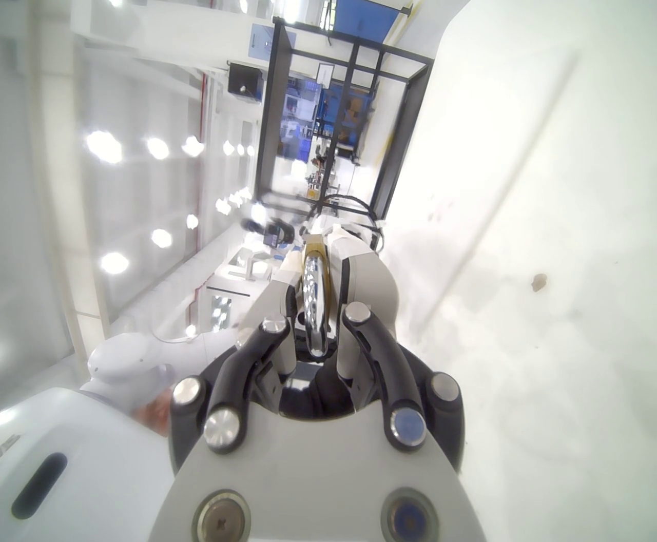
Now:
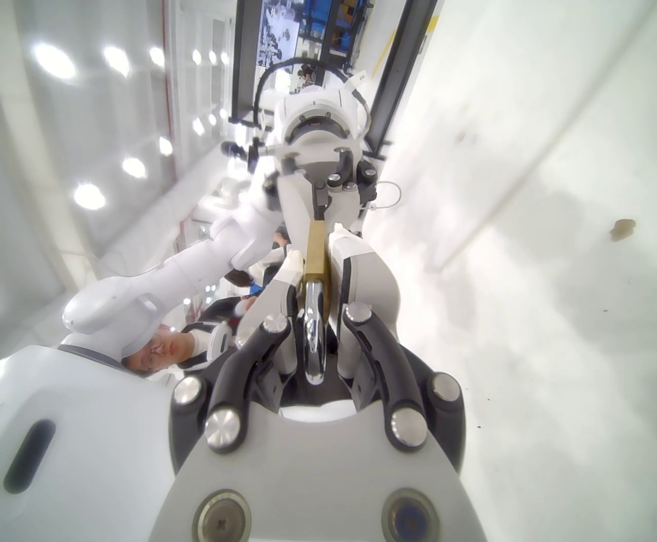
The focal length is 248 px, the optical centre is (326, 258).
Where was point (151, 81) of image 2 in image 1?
[186, 166]
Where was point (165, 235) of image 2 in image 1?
[179, 301]
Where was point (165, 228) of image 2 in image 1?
[180, 294]
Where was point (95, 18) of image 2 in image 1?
[144, 115]
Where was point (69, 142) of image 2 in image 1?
[106, 214]
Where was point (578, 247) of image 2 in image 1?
[513, 298]
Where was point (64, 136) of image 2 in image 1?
[103, 209]
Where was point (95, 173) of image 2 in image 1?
[124, 241]
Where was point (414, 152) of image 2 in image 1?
[400, 228]
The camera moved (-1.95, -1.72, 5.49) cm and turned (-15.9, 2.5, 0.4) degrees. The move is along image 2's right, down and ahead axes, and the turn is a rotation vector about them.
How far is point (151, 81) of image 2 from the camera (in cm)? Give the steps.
In image 1: (186, 166)
Lens distortion: too large to triangulate
Depth by eye ≈ 356.0 cm
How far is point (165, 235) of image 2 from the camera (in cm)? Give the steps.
In image 1: (179, 301)
Lens distortion: small
Without the rotation = (179, 301) rotated by (15.9, -2.5, -0.4) degrees = (166, 233)
Disparity in y = 233 - 235 = -2 px, too small to triangulate
Depth by eye ≈ 413.2 cm
